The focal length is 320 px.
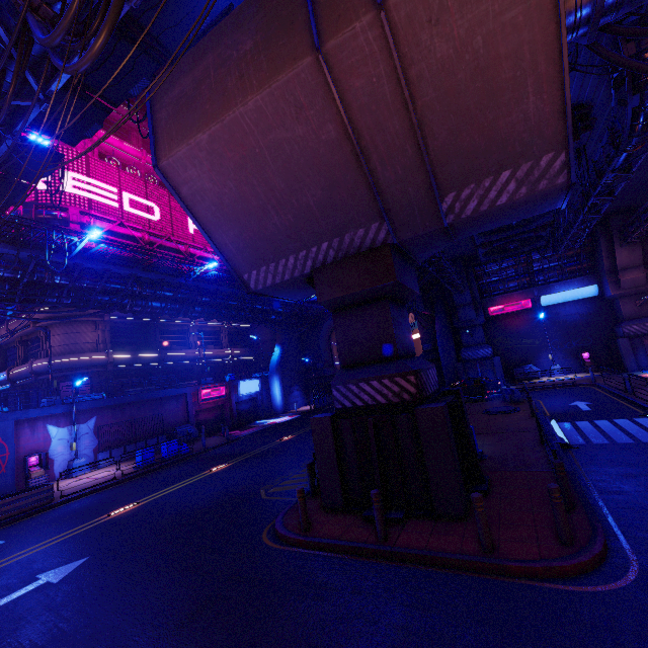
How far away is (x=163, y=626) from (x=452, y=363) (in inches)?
1224

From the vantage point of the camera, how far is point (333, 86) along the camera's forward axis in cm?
735

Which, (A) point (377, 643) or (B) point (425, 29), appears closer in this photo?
(A) point (377, 643)

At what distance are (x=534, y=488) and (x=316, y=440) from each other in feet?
20.1

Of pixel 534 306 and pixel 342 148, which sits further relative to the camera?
pixel 534 306

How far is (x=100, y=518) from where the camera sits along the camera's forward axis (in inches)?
498

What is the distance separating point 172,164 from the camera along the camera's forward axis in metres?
9.56

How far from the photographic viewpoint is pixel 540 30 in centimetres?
609

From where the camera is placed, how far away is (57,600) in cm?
754

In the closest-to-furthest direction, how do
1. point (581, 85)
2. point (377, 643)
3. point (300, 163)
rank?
point (377, 643) < point (300, 163) < point (581, 85)

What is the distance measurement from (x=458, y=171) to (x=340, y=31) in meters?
3.96

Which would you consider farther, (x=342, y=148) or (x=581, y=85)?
(x=581, y=85)

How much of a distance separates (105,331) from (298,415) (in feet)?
67.5

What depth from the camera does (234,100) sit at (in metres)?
8.24

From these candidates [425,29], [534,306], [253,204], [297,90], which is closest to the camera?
[425,29]

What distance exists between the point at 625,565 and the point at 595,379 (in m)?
25.6

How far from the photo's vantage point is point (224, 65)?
8.49m

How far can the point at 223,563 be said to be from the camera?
7984mm

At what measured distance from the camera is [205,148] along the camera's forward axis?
9.02 m

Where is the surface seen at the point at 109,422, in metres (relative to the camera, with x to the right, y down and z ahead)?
(-15.84, 7.30, 23.97)

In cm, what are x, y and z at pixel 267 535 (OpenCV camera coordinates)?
(-157, 591, 907)

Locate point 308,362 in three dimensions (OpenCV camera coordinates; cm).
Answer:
(-215, 534, 4441)

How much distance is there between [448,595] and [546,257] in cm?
3344
